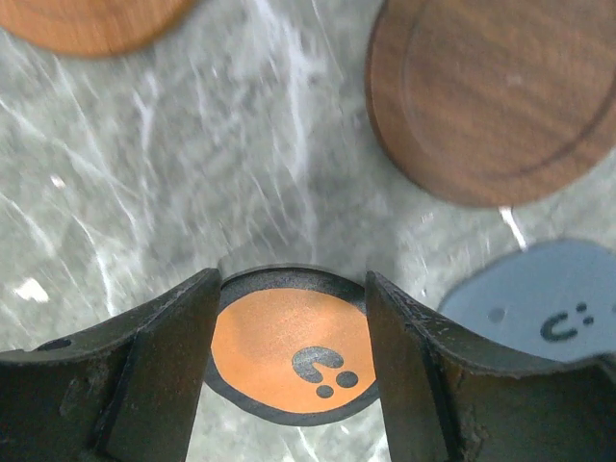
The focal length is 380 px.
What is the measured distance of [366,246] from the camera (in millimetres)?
147

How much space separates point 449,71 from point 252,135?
0.222 feet

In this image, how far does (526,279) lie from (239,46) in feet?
0.454

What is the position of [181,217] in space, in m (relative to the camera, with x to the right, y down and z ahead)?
(-0.049, -0.006, 0.146)

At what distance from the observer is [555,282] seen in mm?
149

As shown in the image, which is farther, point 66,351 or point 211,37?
point 211,37

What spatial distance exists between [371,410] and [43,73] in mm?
191

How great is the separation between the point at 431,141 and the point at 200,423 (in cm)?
16.7

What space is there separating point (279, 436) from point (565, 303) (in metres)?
0.143

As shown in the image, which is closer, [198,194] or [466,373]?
[466,373]

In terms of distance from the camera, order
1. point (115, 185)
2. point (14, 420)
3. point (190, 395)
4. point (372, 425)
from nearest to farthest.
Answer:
point (14, 420)
point (190, 395)
point (115, 185)
point (372, 425)

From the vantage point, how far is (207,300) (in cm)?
13.4

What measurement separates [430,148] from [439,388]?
8.0 centimetres

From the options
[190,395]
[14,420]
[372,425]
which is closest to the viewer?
[14,420]

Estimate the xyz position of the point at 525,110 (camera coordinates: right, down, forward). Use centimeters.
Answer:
(7.1, -4.0, 12.1)

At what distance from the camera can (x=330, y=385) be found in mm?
170

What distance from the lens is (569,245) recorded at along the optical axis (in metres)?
0.143

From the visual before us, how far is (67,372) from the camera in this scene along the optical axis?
5.8 centimetres

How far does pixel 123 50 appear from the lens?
12.0cm

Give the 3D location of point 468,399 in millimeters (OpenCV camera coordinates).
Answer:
(27, 28, 63)

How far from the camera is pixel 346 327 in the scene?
0.517 feet

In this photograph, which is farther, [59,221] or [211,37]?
[59,221]

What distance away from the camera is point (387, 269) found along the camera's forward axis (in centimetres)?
15.0
